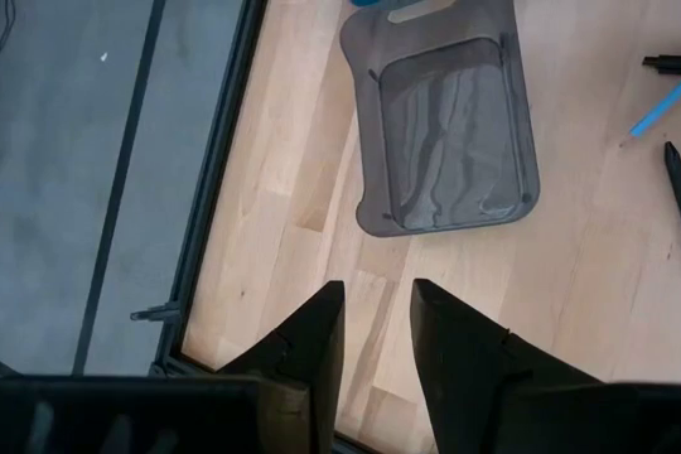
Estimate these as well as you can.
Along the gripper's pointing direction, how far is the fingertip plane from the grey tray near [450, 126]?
roughly 30.6 cm
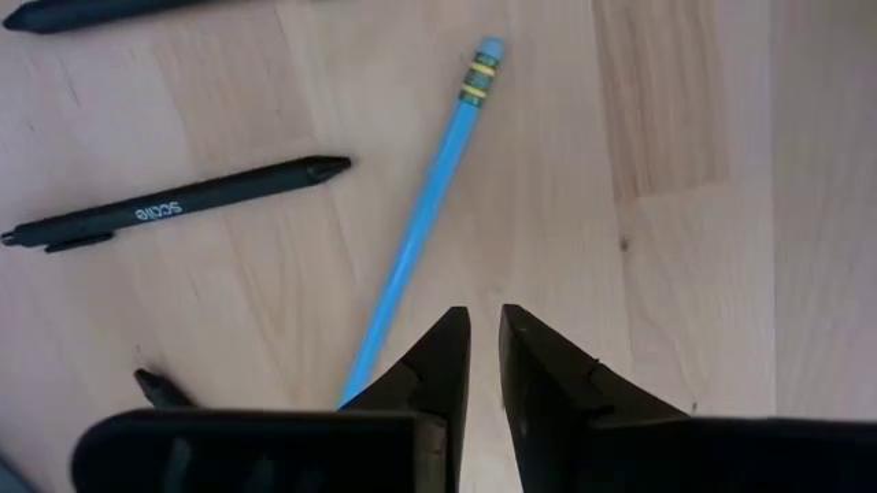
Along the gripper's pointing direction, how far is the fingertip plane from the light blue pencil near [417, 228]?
roughly 5.1 cm
